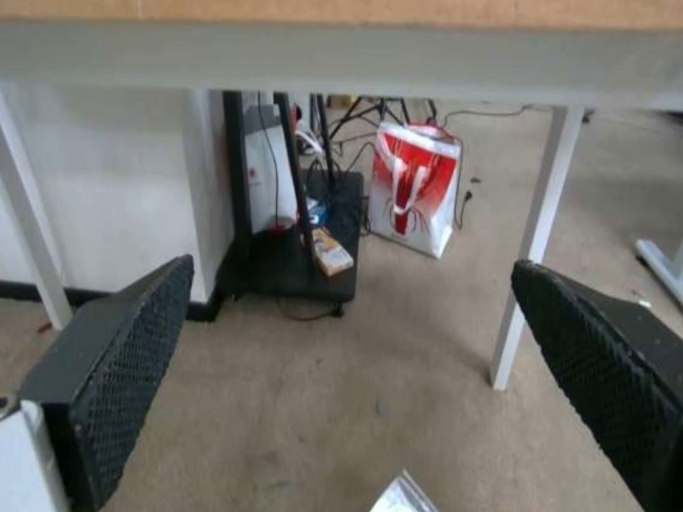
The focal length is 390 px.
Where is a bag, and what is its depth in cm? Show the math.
Pixel: (411, 210)
Endpoints: (372, 184), (455, 194)
Size in the image = √((455 − 372)² + (194 − 184)²) = 84 px
True size ≈ 28.4 cm
Depth = focal length × true size / size in the image = 390 × 28.4 / 84 = 131.9 cm
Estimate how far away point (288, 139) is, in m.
1.028
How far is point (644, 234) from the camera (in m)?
1.472
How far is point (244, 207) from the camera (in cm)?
111.8
